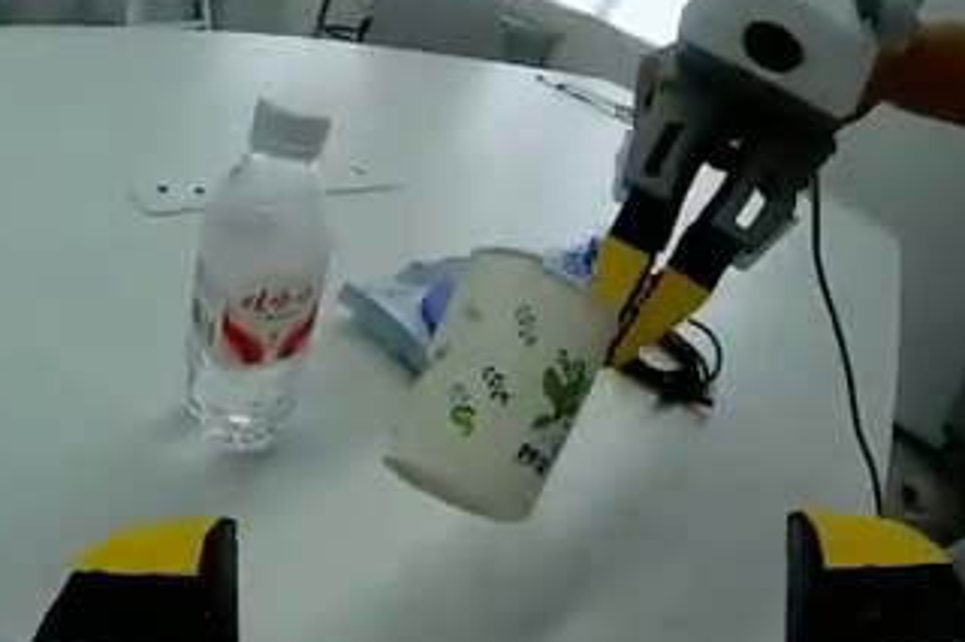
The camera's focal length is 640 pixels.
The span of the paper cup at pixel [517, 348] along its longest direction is 84 millimetres.
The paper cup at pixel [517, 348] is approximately 53 millimetres in width.
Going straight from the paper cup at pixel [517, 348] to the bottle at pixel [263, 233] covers 115 millimetres.
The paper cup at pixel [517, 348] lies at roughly 207 millimetres from the camera.
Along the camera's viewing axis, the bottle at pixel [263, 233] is 242 millimetres out.
